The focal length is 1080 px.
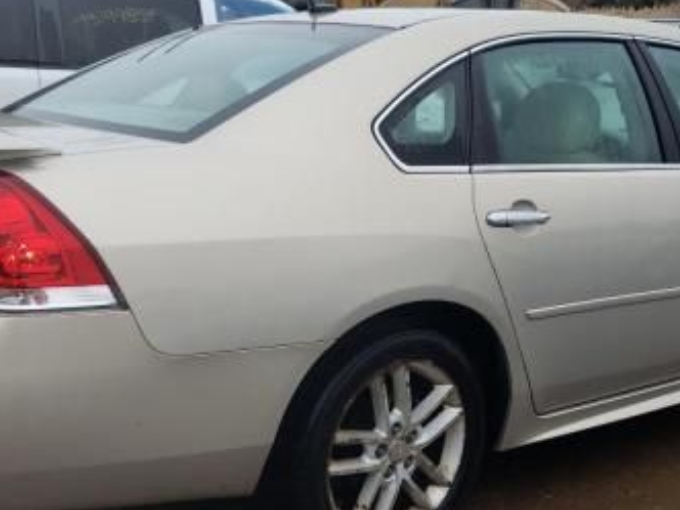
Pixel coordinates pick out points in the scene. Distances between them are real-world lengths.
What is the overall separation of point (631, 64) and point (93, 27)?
13.6 feet

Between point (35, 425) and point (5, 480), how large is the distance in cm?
15

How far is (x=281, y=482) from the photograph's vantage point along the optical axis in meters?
2.81

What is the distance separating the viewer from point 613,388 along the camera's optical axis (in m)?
3.56

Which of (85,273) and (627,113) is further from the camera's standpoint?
(627,113)

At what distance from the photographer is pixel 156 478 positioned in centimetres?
261

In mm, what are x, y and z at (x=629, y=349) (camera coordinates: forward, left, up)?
(3513, -953, -309)

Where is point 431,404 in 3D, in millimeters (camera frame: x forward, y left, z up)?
(3066, -260, -427)

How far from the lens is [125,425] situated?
2.50 metres

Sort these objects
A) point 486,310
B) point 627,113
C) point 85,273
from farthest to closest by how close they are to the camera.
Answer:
point 627,113 > point 486,310 > point 85,273

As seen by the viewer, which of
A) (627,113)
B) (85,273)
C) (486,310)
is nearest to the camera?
(85,273)

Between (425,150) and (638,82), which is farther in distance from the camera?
(638,82)

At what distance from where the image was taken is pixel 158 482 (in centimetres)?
262

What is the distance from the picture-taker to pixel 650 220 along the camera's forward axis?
348cm

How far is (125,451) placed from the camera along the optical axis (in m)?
2.52

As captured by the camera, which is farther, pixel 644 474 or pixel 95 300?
pixel 644 474

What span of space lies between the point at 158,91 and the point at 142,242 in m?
0.96

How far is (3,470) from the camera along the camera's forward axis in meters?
2.43

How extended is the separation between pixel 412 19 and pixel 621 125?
81cm

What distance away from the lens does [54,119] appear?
3.27 meters

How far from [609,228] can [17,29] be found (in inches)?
172

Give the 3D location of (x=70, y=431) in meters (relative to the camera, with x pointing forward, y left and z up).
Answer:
(2.44, 0.60, -0.40)

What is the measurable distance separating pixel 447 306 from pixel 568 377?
59 cm
